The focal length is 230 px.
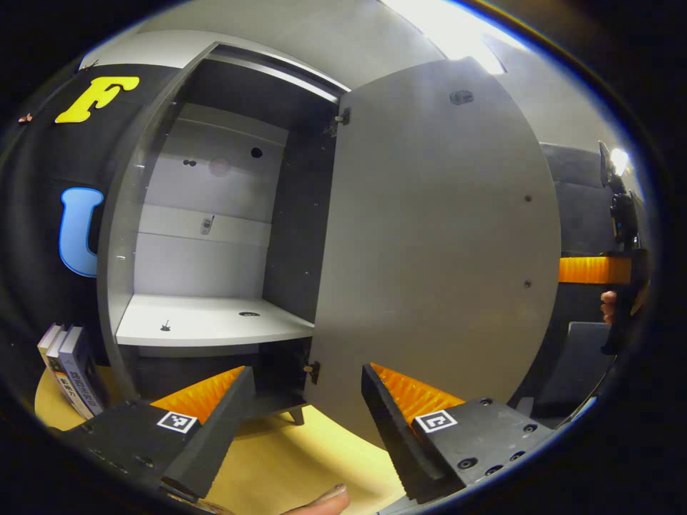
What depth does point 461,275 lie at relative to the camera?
0.24 meters

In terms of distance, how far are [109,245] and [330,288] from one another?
1.153 feet

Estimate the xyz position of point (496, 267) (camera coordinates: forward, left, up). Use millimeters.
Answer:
(214, -172, -11)

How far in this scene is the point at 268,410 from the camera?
337 mm

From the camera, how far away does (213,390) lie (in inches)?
3.52

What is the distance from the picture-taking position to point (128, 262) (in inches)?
11.27

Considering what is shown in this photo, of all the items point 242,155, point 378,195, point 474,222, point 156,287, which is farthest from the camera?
point 242,155

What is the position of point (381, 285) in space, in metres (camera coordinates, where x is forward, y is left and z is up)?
(0.325, -0.056, -0.046)

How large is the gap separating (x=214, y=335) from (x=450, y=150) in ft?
1.46

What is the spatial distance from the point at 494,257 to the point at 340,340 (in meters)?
0.28

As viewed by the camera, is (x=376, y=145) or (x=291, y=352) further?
(x=291, y=352)

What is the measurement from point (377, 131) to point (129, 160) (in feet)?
1.28

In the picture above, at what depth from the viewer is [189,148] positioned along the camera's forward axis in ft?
1.43

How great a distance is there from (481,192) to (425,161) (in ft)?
0.32

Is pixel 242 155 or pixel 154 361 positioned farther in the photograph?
pixel 242 155

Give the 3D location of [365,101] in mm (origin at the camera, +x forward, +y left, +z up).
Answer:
(373, -63, 368)

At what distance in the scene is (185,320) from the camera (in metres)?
0.30

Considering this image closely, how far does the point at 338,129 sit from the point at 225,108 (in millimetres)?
372

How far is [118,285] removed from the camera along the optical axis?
209 mm

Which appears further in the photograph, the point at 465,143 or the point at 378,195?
the point at 378,195

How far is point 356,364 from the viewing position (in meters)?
0.33

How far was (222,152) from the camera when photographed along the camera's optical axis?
504 mm

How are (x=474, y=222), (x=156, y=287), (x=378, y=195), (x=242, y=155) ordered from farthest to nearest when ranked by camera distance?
(x=242, y=155) > (x=156, y=287) > (x=378, y=195) > (x=474, y=222)
